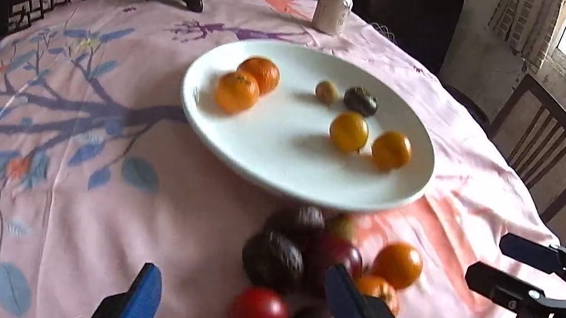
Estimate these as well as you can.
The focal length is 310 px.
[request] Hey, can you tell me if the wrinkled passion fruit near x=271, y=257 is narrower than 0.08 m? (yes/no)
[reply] Yes
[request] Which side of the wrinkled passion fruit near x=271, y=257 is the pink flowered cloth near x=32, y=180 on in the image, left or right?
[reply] Left
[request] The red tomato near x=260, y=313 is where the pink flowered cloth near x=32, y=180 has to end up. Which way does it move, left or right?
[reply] Right
